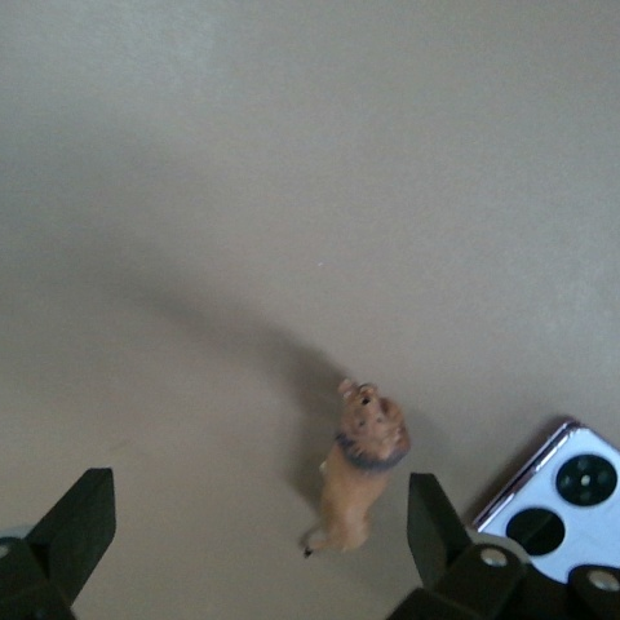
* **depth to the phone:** 27 cm.
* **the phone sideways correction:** 17 cm right.
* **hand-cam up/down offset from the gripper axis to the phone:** 5 cm down.
